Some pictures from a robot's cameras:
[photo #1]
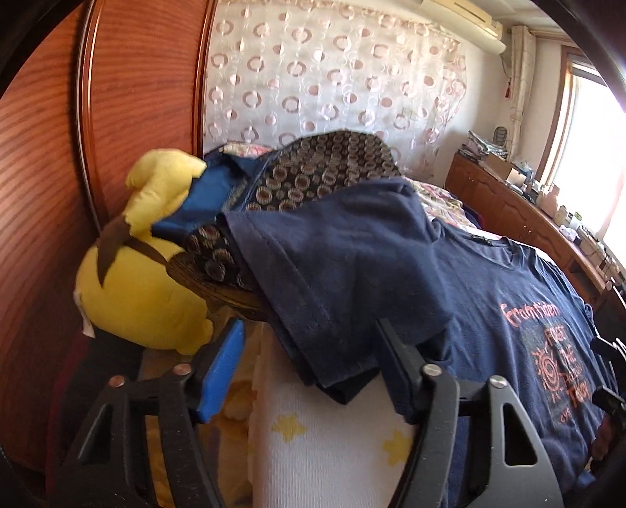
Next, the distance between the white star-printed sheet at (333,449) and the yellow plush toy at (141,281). Roughly 27.6 centimeters.
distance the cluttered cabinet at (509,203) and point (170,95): Roughly 193.6 centimeters.
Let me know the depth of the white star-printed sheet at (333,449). Roughly 10.4 centimeters.
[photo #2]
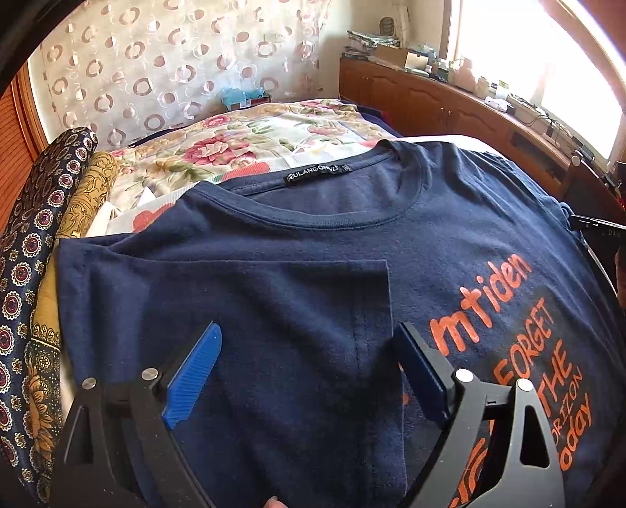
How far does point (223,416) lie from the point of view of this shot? Roughly 8.5 centimeters.
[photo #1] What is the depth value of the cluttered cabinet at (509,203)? Roughly 117.5 centimeters.
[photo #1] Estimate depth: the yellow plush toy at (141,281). Roughly 25.0 centimeters.
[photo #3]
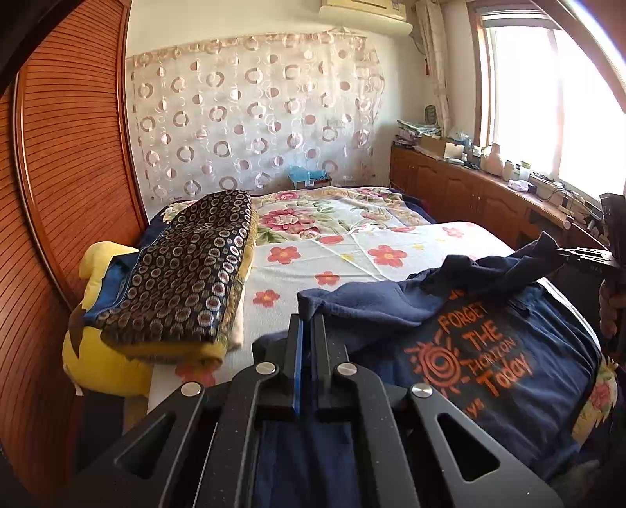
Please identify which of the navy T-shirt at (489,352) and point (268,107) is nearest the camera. The navy T-shirt at (489,352).
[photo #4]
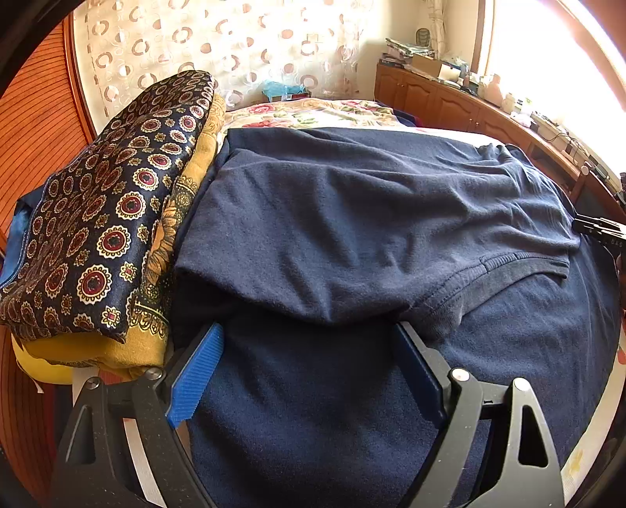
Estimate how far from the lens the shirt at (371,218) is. Roughly 14.4 centimeters.
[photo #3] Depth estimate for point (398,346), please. Roughly 22.4 centimeters.
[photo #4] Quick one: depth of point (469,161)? Roughly 21.9 centimeters.
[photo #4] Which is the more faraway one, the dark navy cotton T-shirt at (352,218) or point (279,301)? The dark navy cotton T-shirt at (352,218).
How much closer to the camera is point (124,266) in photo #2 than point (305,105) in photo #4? 90.3 centimeters.
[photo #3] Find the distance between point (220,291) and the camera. Roughly 22.2 centimeters.
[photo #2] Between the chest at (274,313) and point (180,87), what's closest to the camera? The chest at (274,313).
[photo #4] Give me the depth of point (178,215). Roughly 12.9 centimeters.
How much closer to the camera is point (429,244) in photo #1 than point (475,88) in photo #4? 84.5 centimeters.
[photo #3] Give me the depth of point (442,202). Roughly 152.0 centimeters.
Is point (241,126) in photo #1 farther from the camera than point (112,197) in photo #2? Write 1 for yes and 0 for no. 1
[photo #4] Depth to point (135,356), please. Roughly 8.1 centimeters.
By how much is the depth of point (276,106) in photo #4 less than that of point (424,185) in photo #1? 27.6 centimeters.
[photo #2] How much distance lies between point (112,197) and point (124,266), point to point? Roughly 72.4 centimeters.
